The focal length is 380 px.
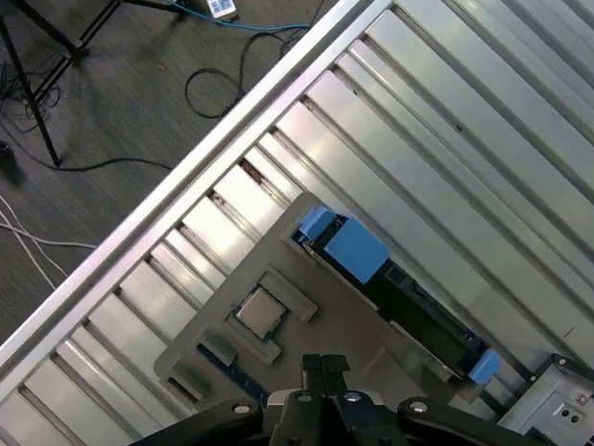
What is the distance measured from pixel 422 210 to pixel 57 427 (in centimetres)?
38.1

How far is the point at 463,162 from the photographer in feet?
1.139

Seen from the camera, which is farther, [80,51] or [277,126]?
[80,51]

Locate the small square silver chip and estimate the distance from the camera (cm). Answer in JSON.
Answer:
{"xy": [262, 313], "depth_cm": 32.0}

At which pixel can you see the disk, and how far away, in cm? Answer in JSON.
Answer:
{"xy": [352, 248], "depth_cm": 18.1}

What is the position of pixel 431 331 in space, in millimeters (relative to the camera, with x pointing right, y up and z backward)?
(65, -53, -184)

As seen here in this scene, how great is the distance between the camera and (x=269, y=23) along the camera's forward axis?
1.213 metres

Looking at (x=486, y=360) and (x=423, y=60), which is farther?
(x=423, y=60)

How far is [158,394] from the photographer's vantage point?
13.17 inches

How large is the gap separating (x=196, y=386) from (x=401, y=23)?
0.367 meters

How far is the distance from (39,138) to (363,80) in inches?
47.68

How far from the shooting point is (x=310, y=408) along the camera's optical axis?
0.106 m

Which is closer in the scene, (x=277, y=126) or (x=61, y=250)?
(x=277, y=126)

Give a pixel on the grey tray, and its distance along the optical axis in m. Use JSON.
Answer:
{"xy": [350, 327], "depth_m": 0.328}

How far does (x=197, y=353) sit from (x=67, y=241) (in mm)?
1063

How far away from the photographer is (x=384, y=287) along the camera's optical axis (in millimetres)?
184

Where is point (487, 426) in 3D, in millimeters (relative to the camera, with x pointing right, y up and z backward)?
(51, -54, -100)

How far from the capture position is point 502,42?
0.351 m

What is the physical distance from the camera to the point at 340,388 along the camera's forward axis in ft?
0.425

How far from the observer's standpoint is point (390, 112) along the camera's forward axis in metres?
0.347
